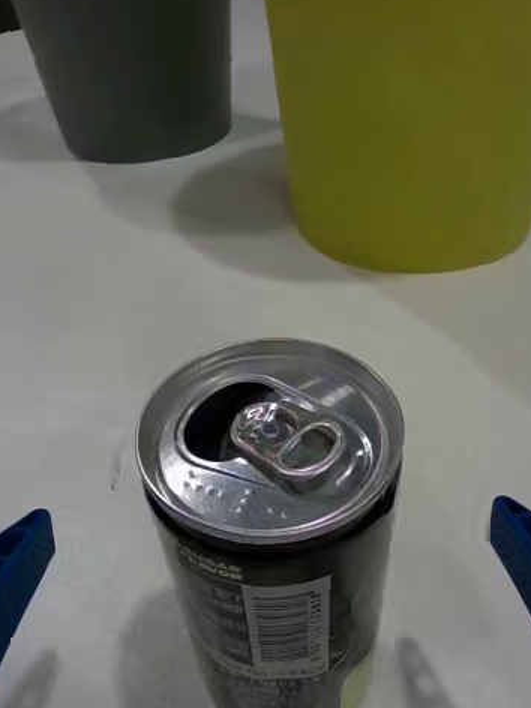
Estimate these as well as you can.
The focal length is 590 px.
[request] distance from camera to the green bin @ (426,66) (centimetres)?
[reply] 26 cm
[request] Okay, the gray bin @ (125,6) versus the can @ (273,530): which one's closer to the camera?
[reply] the can
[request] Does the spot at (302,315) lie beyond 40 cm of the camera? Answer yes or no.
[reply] no
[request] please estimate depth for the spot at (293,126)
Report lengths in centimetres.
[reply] 33 cm
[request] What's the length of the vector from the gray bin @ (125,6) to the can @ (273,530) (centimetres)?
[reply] 43 cm
